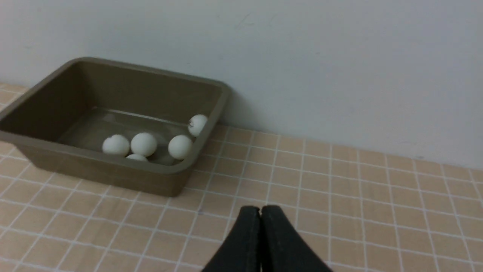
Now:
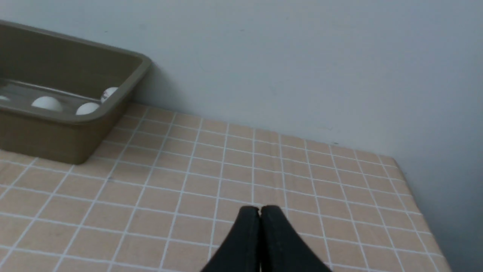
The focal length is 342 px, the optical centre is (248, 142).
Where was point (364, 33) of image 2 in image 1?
[455, 50]
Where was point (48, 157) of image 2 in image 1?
[149, 192]
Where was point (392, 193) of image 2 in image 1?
[482, 220]
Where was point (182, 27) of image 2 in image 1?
[256, 56]
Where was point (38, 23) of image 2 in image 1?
[129, 59]
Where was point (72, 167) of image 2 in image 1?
[169, 201]
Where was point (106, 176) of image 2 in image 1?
[197, 208]
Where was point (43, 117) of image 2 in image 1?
[144, 171]
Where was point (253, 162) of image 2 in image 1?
[330, 186]
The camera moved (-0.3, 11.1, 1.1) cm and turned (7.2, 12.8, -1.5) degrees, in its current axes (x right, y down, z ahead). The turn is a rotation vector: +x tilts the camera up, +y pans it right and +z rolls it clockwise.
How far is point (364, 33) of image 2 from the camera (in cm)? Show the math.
In image 1: (455, 50)
Lens distortion: small
Without the rotation = (455, 50) rotated by (-7.2, -12.8, 1.5) degrees = (360, 105)
Disparity in y = 105 - 33 = 72 px
Pixels from centre = 105 - 142 = -37 px
Depth = (focal length * move down - pixels from centre * move ahead) / disparity = (342 * 11.1 - (-37) * 1.1) / 72 = (3796.2 - (-40.7)) / 72 = 3836.9 / 72 = 53.3 cm
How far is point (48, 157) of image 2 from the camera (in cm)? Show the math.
In image 1: (149, 192)
Lens distortion: small
Without the rotation = (149, 192) rotated by (-7.2, -12.8, 1.5) degrees = (52, 240)
Disparity in y = 240 - 157 = 83 px
Pixels from centre = 240 - 142 = 98 px
Depth = (focal length * move down - pixels from centre * move ahead) / disparity = (342 * 11.1 - 98 * 1.1) / 83 = (3796.2 - 107.8) / 83 = 3688.4 / 83 = 44.4 cm
